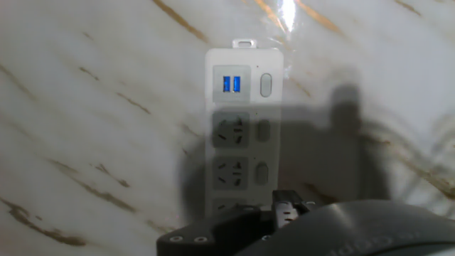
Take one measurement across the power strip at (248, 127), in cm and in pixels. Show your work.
Actual size: about 6.8 cm
Edge pixels: (205, 127), (279, 127)
Apparent size = 279 - 205 = 74 px
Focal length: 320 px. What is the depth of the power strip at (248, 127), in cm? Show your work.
Depth = focal length * actual size / apparent size = 320 * 6.8 / 74 = 29.4 cm
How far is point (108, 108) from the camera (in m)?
0.330
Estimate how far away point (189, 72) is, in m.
0.316
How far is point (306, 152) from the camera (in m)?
0.326
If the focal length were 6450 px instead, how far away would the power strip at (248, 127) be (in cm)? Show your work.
Depth = focal length * actual size / apparent size = 6450 * 6.8 / 74 = 592.7 cm
